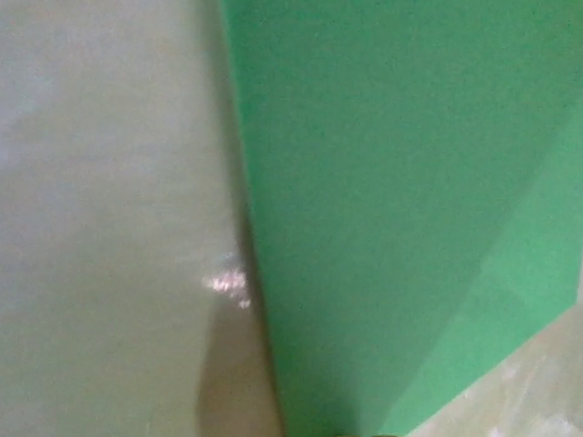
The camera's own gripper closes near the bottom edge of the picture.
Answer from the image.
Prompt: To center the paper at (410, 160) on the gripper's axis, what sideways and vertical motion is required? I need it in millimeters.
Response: right 7 millimeters and up 49 millimeters

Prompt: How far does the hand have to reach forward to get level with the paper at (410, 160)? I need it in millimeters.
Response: 12 millimeters

